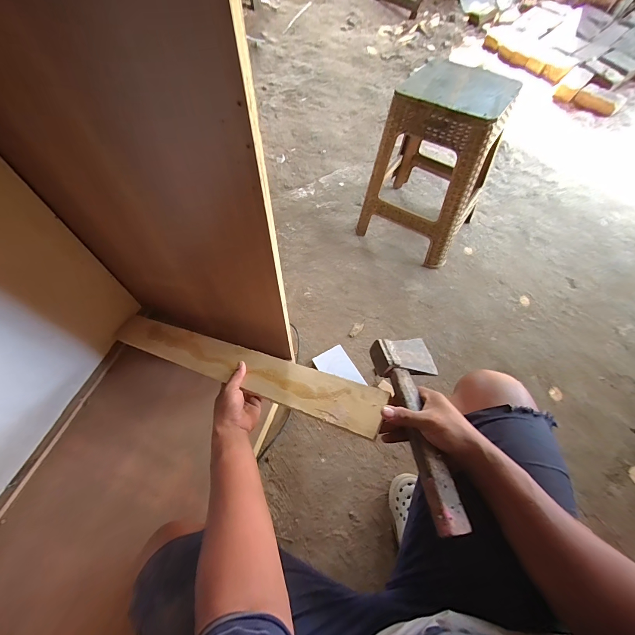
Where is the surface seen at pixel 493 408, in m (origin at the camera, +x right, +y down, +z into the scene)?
(0.270, 0.140, 0.468)

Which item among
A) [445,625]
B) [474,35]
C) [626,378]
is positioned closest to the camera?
[445,625]

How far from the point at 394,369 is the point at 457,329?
56.9cm

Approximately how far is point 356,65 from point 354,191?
1.096m

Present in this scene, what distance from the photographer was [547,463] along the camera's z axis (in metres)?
0.428

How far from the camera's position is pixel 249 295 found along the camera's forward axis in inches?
23.70

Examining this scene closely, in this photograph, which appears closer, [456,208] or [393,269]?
[456,208]

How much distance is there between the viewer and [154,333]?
2.453 feet

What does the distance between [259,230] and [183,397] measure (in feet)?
1.685

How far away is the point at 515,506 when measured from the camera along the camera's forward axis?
370 millimetres

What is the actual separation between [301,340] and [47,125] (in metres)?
0.700

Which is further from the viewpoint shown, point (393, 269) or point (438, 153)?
point (438, 153)

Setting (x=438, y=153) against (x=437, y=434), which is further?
(x=438, y=153)

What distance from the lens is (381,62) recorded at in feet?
6.053

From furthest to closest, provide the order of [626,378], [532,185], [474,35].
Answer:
[474,35] → [532,185] → [626,378]

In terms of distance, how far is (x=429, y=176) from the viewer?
4.244 ft

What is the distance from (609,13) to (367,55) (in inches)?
53.30

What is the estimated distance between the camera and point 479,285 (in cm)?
104.4

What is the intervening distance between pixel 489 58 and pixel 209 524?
8.064ft

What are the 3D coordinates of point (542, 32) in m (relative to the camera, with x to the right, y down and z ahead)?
(1.268, -1.608, 1.714)

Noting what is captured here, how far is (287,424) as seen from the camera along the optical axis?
818 millimetres

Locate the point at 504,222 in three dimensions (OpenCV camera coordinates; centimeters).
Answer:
(72.1, -36.7, 117.5)

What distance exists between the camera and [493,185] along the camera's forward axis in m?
1.312
